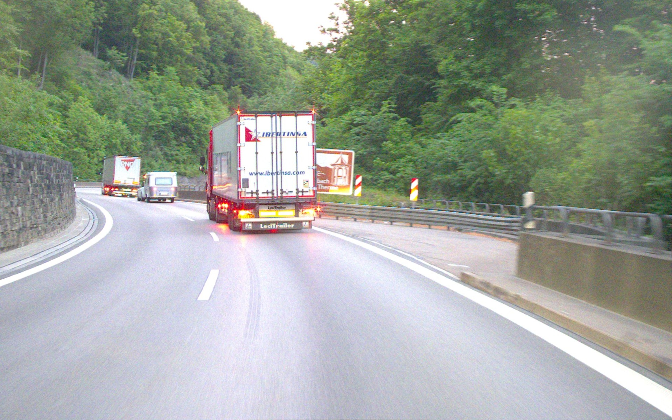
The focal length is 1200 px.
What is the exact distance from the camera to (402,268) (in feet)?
73.3

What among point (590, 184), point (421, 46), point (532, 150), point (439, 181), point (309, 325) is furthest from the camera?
point (421, 46)

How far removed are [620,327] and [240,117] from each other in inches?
1164

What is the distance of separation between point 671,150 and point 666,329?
73.3 ft

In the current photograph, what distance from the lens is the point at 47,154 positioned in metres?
34.6

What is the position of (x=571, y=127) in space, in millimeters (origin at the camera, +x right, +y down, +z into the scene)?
(10877, -3571, 54816)

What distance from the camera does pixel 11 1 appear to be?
237 feet

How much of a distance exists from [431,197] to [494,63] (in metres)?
10.7

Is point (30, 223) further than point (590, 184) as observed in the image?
No

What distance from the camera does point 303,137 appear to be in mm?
37466

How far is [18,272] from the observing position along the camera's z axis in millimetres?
22730

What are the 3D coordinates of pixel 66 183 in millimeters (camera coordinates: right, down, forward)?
(-8835, -718, 39654)

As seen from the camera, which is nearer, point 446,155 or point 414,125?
point 446,155

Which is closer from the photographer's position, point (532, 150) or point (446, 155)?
point (532, 150)

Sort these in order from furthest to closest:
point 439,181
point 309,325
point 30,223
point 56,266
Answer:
point 439,181, point 30,223, point 56,266, point 309,325

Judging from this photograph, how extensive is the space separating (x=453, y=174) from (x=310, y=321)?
4806cm

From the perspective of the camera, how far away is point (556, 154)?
5455 cm

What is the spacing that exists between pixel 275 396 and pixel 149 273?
43.2 feet

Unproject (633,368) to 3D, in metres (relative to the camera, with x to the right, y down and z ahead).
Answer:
(2.50, 1.35, 10.01)

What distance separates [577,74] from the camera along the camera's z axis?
67.4 metres

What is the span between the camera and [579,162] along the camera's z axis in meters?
54.4

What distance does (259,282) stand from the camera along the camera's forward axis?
19.1 metres

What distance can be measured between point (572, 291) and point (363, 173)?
163 feet
